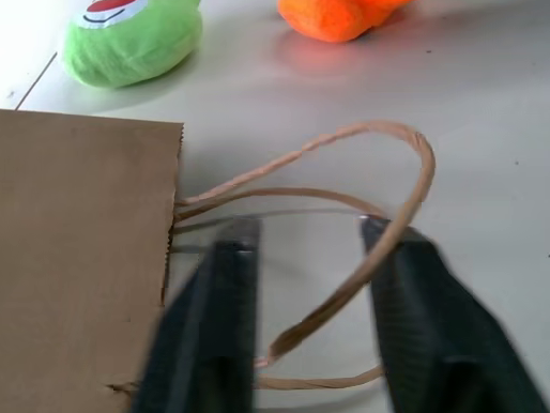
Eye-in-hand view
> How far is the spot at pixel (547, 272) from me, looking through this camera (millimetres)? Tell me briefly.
The depth of the spot at pixel (547, 272) is 134 millimetres.
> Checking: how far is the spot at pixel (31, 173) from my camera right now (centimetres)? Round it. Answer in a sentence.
The spot at pixel (31, 173) has a depth from the camera of 17 centimetres.
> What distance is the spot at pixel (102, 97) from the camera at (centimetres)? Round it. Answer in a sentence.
The spot at pixel (102, 97) lies at roughly 27 centimetres from the camera.
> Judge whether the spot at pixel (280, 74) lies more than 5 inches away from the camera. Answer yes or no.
yes
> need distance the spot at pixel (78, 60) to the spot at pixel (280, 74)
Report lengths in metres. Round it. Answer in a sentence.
A string stretched from the spot at pixel (78, 60) to the spot at pixel (280, 74) would measure 0.13 metres.
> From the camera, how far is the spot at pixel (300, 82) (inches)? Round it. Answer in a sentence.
The camera sees the spot at pixel (300, 82) at a depth of 9 inches.
